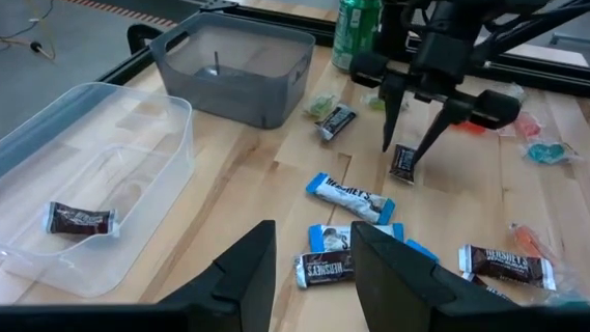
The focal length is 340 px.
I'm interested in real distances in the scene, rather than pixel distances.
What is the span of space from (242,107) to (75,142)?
211mm

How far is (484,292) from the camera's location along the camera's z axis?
0.209 feet

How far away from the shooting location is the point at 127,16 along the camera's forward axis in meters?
2.76

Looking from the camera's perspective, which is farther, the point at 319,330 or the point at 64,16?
the point at 64,16

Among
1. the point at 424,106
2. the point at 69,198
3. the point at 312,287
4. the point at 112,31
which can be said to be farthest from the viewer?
the point at 112,31

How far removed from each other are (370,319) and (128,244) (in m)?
0.25

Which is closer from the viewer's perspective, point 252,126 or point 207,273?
point 207,273

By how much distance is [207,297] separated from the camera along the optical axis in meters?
0.06

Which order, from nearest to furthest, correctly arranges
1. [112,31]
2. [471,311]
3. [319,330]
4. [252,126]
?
1. [471,311]
2. [319,330]
3. [252,126]
4. [112,31]

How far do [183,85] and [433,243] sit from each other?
1.175 feet

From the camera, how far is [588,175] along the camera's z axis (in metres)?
0.42

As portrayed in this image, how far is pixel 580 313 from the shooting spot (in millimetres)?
36

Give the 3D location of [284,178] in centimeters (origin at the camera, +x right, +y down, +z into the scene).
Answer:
(-1.2, 1.5, 38.3)

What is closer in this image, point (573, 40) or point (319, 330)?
point (319, 330)

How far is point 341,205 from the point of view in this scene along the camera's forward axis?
0.36m

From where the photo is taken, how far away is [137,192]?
0.35 m

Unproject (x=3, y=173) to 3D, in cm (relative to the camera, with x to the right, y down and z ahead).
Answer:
(-32.3, 0.8, 35.8)

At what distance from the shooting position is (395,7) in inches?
21.89

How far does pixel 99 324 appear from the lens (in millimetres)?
34

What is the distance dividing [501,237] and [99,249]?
37.0 cm

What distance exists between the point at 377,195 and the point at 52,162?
37.2 centimetres

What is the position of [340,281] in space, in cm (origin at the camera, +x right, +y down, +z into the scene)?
(4.0, 10.3, 29.7)

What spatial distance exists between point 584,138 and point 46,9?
356.7 centimetres
